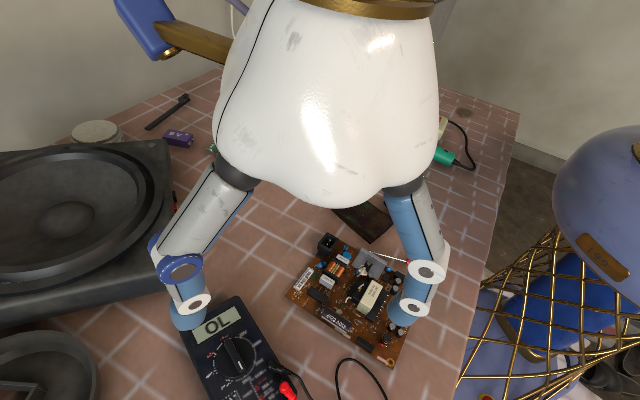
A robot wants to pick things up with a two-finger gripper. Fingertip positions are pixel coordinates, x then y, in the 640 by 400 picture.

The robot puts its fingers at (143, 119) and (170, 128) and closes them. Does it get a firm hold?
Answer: No

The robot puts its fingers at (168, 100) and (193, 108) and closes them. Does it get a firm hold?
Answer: Yes

